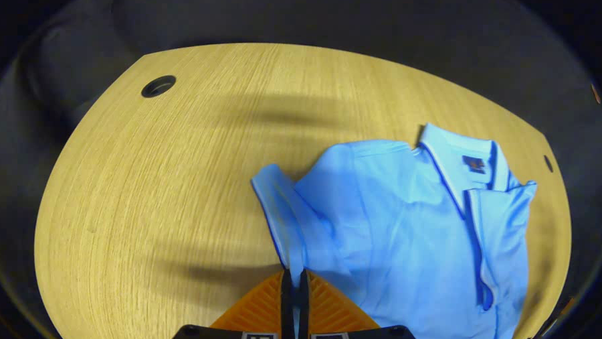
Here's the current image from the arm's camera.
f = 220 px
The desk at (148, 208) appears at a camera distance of 17.1 centimetres.
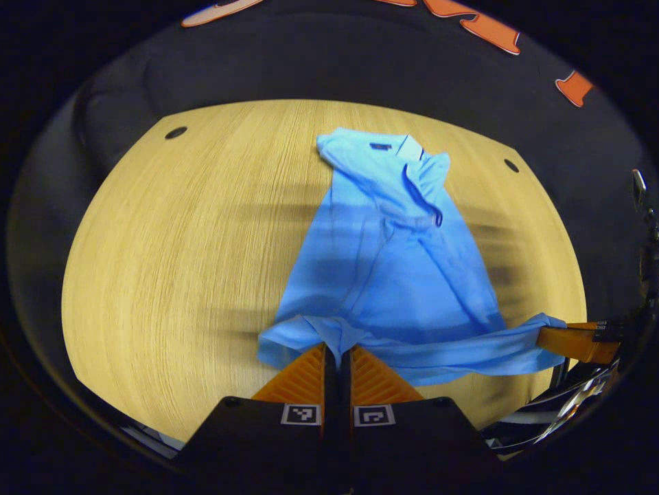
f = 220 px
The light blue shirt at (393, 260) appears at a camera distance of 24.5 centimetres.
